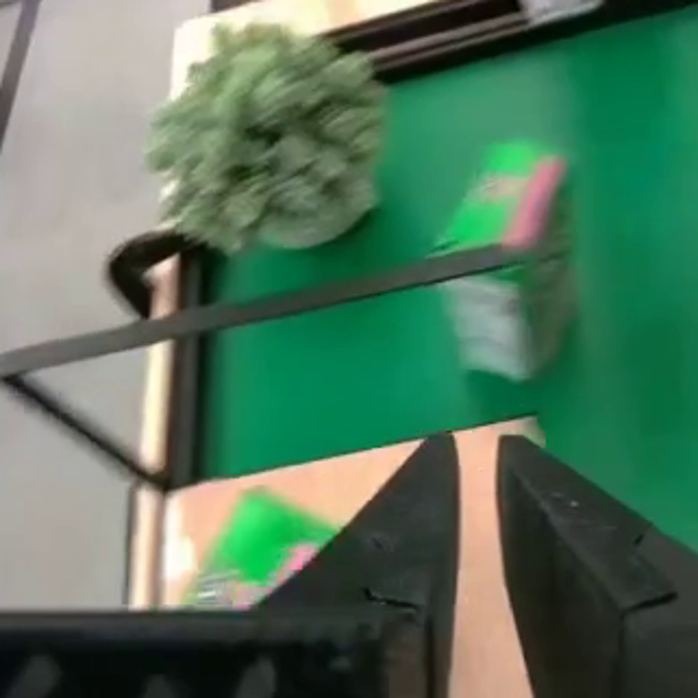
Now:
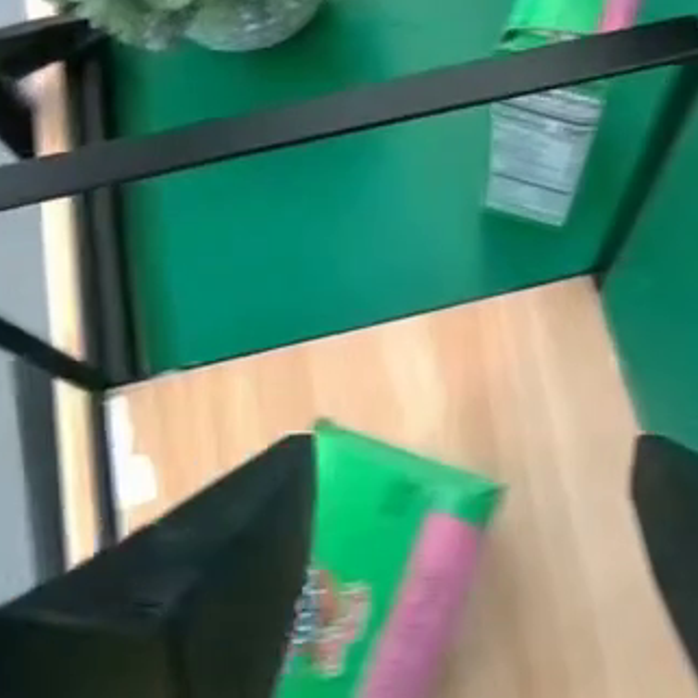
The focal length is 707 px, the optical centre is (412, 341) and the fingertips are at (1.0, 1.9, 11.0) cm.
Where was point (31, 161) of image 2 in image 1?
[142, 323]
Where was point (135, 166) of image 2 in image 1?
[199, 326]
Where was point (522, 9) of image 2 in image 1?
[453, 227]
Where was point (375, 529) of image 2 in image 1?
[264, 551]
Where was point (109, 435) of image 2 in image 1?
[166, 524]
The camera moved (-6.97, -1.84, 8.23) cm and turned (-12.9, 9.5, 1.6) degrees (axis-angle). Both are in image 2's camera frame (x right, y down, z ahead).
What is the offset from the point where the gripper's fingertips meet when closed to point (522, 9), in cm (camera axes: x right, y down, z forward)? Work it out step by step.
Same point in image 1: (453, 227)
Lens distortion: small
Without the rotation = (453, 227) rotated by (12.9, -9.5, -1.6) degrees = (328, 54)
Parallax in x = 328 - 522 = -194 px
Pixels from centre = 328 - 412 = -84 px
Depth = (focal length * move right - pixels from centre * move ahead) / parallax = (707 * (-6.97) - (-84) * 8.23) / (-194) = (-4927.79 - (-691.32)) / (-194) = -4236.47 / (-194) = 21.8 cm
Right of the camera = (x - centre x) * depth / focal length = (522 - 412) * 21.8 / 707 = 3.4 cm
Down from the camera = (y - centre y) * depth / focal length = (9 - 341) * 21.8 / 707 = -10.2 cm
From the fingertips = (right, down, depth) - fingertips = (3.4, -10.2, 21.8) - (1.0, 1.9, 11.0) = (2.4, -12.1, 10.8) cm
Between the fingers? no
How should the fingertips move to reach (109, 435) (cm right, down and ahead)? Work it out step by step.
Same point in image 1: (166, 524)
Lens distortion: small
Without the rotation = (166, 524) rotated by (12.9, -9.5, -1.6) degrees = (40, 376)
Parallax in x = 40 - 109 = -69 px
Pixels from centre = 40 - 412 = -372 px
Depth = (focal length * move right - pixels from centre * move ahead) / parallax = (707 * (-6.97) - (-372) * 8.23) / (-69) = (-4927.79 - (-3061.56)) / (-69) = -1866.23 / (-69) = 27.0 cm
Right of the camera = (x - centre x) * depth / focal length = (109 - 412) * 27.0 / 707 = -11.6 cm
Down from the camera = (y - centre y) * depth / focal length = (435 - 341) * 27.0 / 707 = 3.6 cm
From the fingertips = (right, down, depth) - fingertips = (-11.6, 3.6, 27.0) - (1.0, 1.9, 11.0) = (-12.6, 1.7, 16.0) cm
Between the fingers? no
